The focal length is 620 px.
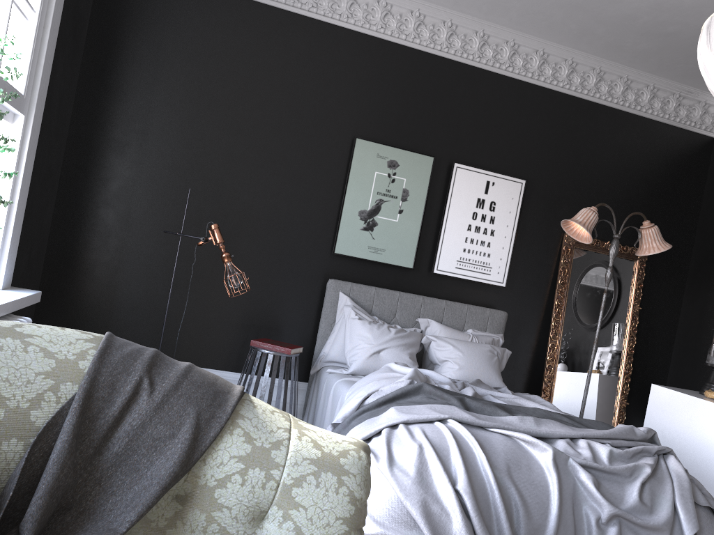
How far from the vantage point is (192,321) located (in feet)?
17.5

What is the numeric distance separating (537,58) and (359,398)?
3.89 meters

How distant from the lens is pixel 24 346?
127 cm

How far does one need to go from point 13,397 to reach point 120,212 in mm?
4241

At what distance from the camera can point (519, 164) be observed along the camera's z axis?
602 cm

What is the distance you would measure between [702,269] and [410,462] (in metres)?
4.85

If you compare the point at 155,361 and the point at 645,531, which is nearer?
the point at 155,361

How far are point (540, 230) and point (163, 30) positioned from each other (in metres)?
3.89

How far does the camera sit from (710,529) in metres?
3.33

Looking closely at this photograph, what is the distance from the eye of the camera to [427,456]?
3.06 meters

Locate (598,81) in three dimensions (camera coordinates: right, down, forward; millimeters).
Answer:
(2399, -1968, 6139)

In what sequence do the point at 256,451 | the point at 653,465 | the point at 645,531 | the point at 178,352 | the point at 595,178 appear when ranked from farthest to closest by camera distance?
the point at 595,178 > the point at 178,352 > the point at 653,465 > the point at 645,531 > the point at 256,451

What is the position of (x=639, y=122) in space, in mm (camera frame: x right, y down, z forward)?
(2888, -1608, 6330)

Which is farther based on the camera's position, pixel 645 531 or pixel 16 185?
pixel 16 185

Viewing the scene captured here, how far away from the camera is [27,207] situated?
13.9 ft

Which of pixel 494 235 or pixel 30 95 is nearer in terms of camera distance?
pixel 30 95

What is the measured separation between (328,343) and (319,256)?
2.66 feet

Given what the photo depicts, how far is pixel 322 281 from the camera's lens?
18.4 ft

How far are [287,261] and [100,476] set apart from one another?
4.27 m

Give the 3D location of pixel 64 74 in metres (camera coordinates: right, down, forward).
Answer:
(-2.16, -1.51, 4.56)

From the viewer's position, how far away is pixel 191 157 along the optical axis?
5251 millimetres

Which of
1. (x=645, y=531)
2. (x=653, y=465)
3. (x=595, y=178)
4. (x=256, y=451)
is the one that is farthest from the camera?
(x=595, y=178)

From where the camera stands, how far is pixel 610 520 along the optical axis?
3.15 m
